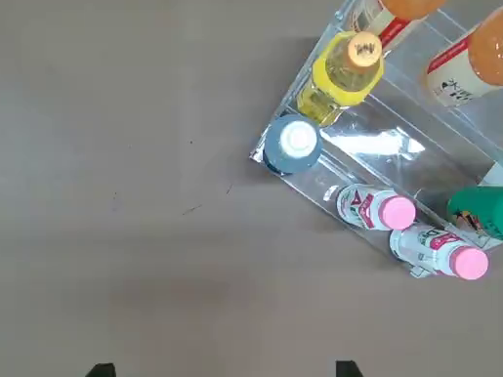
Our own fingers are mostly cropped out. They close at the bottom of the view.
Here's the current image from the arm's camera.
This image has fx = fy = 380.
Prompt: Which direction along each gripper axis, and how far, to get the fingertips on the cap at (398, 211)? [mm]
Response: right 179 mm; up 45 mm; forward 292 mm

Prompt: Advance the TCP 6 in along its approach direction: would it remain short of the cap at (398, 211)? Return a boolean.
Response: true

